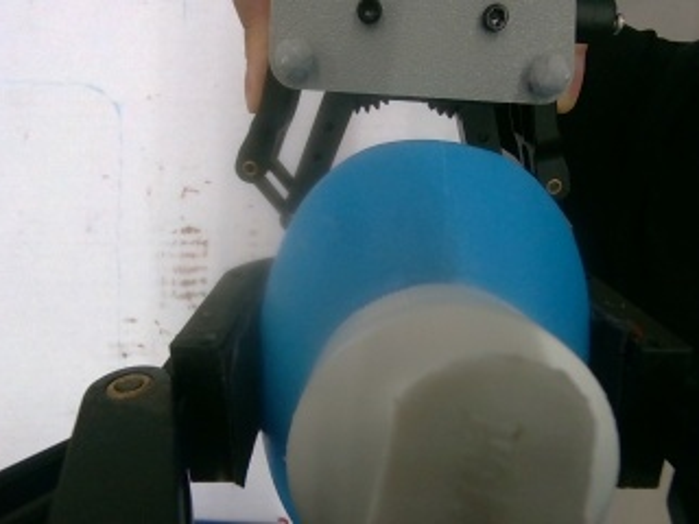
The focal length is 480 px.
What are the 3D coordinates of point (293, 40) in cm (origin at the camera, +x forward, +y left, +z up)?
(9.1, 1.1, 4.3)

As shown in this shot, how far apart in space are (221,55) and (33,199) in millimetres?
204

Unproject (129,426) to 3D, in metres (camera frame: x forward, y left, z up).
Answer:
(0.062, 0.028, -0.021)

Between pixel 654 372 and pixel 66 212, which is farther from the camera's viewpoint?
pixel 66 212

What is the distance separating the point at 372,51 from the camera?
92mm

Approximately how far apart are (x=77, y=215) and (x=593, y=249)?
50.0 cm

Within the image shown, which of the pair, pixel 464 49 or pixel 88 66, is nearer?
pixel 464 49

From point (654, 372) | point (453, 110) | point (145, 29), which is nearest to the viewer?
point (654, 372)

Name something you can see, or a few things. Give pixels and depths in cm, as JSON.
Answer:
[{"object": "white cap", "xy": [455, 426], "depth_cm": 5.5}]

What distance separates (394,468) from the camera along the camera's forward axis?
55mm

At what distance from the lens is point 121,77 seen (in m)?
0.401

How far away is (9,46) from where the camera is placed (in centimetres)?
40.0

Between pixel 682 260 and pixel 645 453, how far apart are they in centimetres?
39.2

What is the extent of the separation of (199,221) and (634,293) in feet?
1.313

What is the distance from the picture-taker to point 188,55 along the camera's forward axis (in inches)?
15.71

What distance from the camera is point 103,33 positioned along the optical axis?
399 millimetres

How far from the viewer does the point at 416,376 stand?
0.054m

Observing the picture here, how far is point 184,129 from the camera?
0.403 metres
